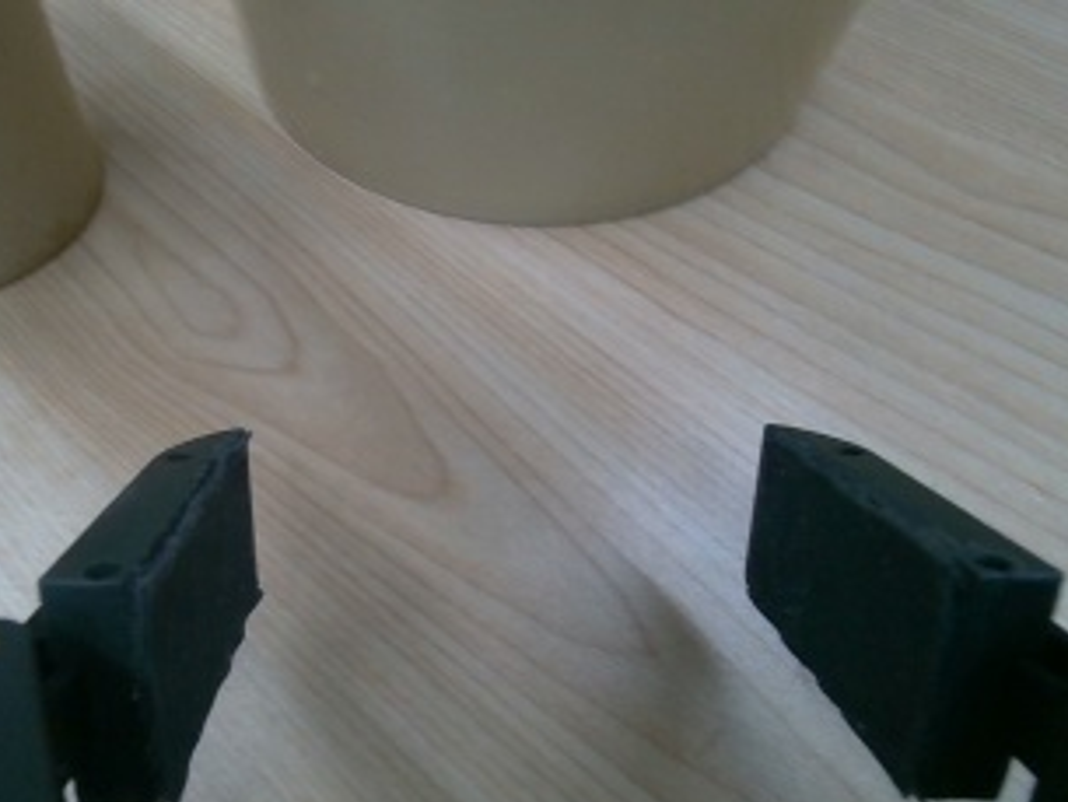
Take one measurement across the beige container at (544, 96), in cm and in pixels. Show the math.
True span ≈ 10.8 cm
Edge pixels: (274, 113), (796, 113)
Span in the image = 796 - 274 = 522 px
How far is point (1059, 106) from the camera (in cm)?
16.7
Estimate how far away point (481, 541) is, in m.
0.12
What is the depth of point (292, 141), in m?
0.17
